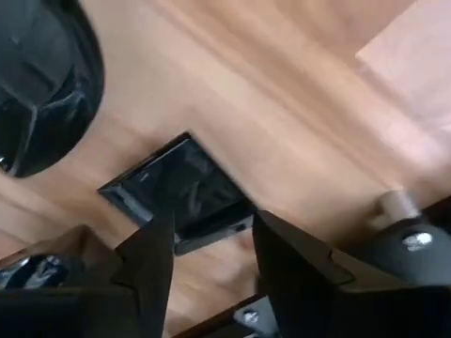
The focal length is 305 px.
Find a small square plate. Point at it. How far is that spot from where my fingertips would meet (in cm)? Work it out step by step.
Where the fingertips would meet: at (217, 220), depth ≈ 10.9 cm
Small square plate: at (178, 191), depth ≈ 14.9 cm
Forward = object depth − fingertip depth = 14.9 − 10.9 = 4.0 cm
Right of the fingertips ≈ -1.5 cm
Down from the fingertips ≈ -0.7 cm
Distance = √(forward² + right² + down²) = √(4.0² + (-1.5)² + (-0.7)²) = 4.3 cm
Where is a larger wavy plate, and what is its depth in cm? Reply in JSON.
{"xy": [23, 84], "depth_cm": 10.6}
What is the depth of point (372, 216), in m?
0.163
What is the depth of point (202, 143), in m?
0.146
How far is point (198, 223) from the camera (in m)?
0.155
